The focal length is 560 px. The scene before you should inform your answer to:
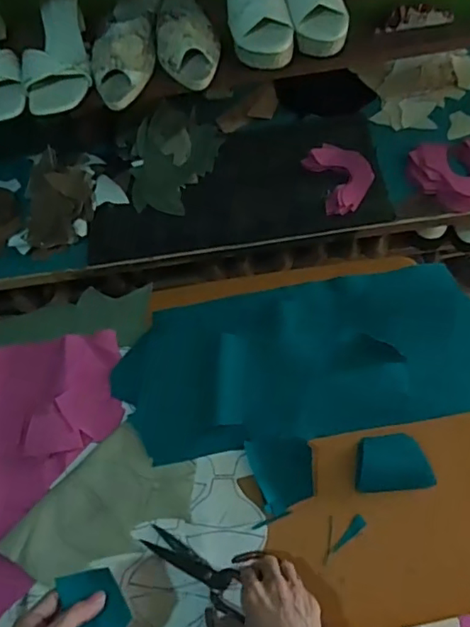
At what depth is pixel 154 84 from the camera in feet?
2.731

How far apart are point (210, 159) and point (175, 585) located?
2.356 ft

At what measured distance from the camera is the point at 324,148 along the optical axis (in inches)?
40.08

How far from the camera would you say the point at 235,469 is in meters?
0.700

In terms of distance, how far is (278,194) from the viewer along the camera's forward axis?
103.5 centimetres

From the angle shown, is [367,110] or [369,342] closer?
[369,342]

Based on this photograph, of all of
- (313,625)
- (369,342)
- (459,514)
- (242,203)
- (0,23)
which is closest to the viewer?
(313,625)

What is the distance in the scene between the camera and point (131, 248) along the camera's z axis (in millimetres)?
1006

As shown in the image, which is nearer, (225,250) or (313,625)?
(313,625)

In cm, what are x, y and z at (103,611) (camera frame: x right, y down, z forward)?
(-12.4, 28.2, 52.2)

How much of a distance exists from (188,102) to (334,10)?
1.287 ft

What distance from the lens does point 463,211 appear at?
973 mm

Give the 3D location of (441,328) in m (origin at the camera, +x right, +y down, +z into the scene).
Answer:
(0.287, 0.020, 0.783)

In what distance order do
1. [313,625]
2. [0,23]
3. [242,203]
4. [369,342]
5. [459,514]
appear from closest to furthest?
[313,625]
[459,514]
[369,342]
[0,23]
[242,203]

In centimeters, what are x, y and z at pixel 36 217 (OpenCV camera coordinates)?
(-35.5, -17.2, 100.1)

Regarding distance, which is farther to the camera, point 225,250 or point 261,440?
point 225,250

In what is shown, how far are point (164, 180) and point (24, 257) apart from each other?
286 mm

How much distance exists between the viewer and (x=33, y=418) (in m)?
0.747

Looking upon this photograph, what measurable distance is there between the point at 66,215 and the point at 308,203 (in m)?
0.434

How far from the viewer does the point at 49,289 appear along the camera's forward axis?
3.798 feet

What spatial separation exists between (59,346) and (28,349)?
0.050m

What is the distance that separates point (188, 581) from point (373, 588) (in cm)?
21.3

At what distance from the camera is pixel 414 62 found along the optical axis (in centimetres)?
109.9
